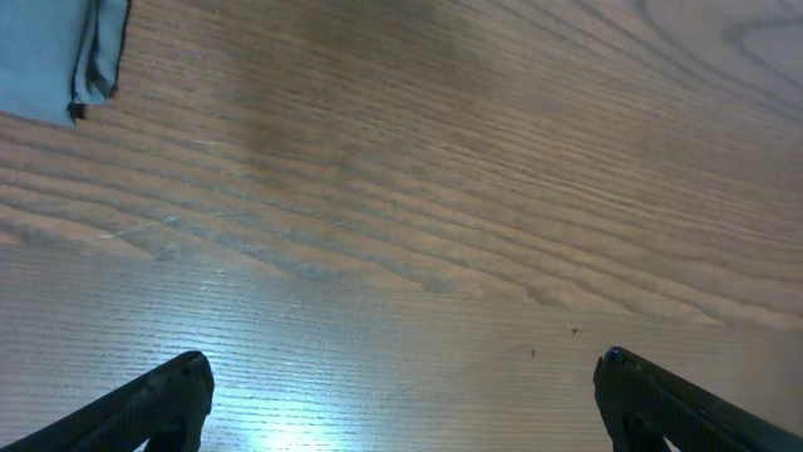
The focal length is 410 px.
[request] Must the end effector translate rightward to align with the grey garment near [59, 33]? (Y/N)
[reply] N.
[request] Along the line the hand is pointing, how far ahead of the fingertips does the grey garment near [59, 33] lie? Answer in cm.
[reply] 14.6 cm.
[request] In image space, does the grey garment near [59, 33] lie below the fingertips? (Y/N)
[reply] N.
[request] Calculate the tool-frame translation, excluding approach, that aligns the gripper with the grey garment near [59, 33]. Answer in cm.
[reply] Left 16.7 cm; up 7.0 cm.
